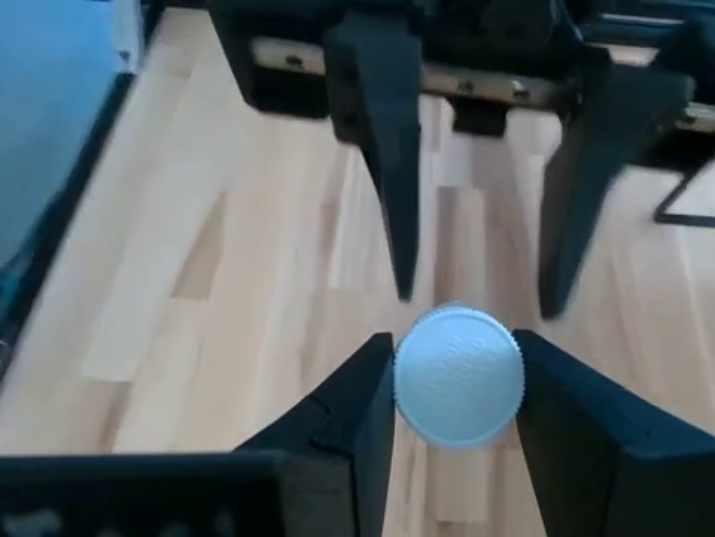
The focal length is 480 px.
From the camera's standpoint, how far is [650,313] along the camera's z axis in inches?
14.95

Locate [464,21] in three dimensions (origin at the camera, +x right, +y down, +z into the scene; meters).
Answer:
(0.033, -0.076, 0.146)

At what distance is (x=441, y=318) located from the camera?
93 mm

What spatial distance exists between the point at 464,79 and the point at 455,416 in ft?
0.372

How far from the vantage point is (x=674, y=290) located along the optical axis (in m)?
0.388

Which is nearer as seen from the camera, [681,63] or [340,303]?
[681,63]

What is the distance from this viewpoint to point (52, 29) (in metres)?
0.561

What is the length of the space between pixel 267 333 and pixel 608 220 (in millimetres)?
318

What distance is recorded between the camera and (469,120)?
0.554 feet

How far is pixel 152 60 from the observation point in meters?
0.533

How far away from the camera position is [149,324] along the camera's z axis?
398 mm

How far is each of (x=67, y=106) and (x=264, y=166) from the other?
21.3 centimetres

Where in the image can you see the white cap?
[459, 378]

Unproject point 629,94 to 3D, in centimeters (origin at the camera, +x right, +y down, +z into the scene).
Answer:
(8.7, -5.6, 14.5)

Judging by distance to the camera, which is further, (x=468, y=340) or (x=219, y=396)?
(x=219, y=396)

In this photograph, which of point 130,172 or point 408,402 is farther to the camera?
point 130,172

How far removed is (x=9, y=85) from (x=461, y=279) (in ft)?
1.615

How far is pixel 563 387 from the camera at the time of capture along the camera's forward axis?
7.3cm
